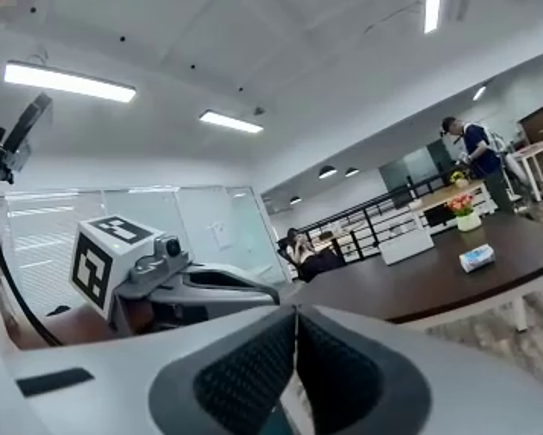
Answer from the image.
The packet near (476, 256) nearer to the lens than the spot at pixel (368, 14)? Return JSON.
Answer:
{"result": true}
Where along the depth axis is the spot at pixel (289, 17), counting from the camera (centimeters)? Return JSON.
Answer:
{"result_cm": 252.5}
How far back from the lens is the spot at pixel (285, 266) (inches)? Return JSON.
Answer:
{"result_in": 203.5}
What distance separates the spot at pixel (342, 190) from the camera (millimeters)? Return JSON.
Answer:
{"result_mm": 6321}
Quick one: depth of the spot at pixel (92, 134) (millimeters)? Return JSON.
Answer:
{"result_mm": 2691}
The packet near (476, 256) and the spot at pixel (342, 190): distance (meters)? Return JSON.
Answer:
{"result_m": 5.978}
